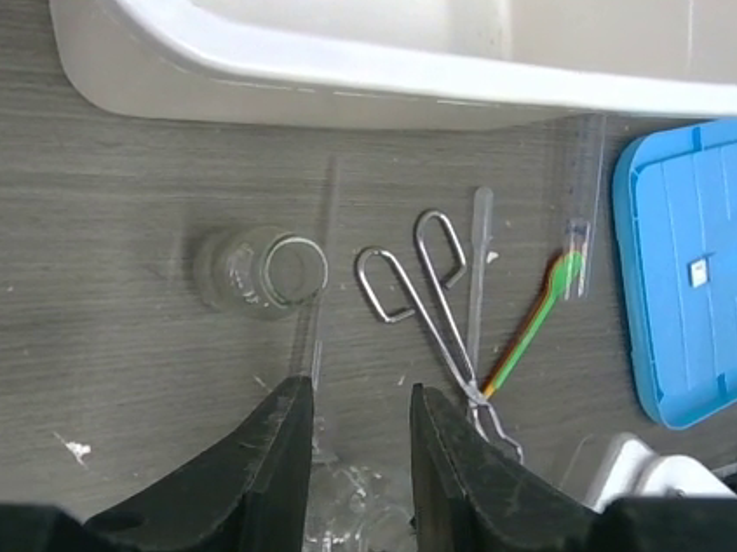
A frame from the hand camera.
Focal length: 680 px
(1) Say which is more distant from the camera: the point at x=473, y=248 or the point at x=229, y=39.
Solution: point at x=473, y=248
(2) Say which is more distant from the camera: the point at x=509, y=300 or the point at x=155, y=0.
Solution: point at x=509, y=300
(3) Say which is more distant from the camera: the point at x=101, y=119 or the point at x=93, y=47.
Solution: point at x=101, y=119
(4) Find the depth of the point at x=225, y=331. [millimetres] Just the number.
Solution: 364
